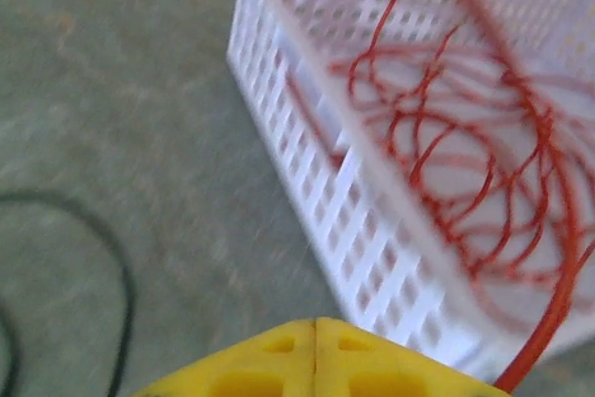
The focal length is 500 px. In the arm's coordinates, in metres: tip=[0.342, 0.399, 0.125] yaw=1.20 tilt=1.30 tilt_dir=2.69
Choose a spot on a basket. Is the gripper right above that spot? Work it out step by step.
Basket: pixel (326, 185)
Spot straight below the gripper: below the picture
Error right in the picture ≈ 0.022 m
Error up in the picture ≈ 0.106 m
Picture right, in the arm's axes = (cos(yaw), sin(yaw)) = (cos(1.20), sin(1.20)) = (0.362, 0.932)
Picture up, in the arm's axes = (-sin(yaw), cos(yaw)) = (-0.932, 0.362)
Move = error right × picture right + error up × picture up = 0.022 × (0.362, 0.932) + 0.106 × (-0.932, 0.362) = (-0.091, 0.059) m
Target = tip + move = (0.342, 0.399) + (-0.091, 0.059) = (0.251, 0.458) m
Distance to move = √((-0.091)² + 0.059²) = 0.108 m
Lined up (within 0.02 m)? 0.108 ≥ 0.02, so no
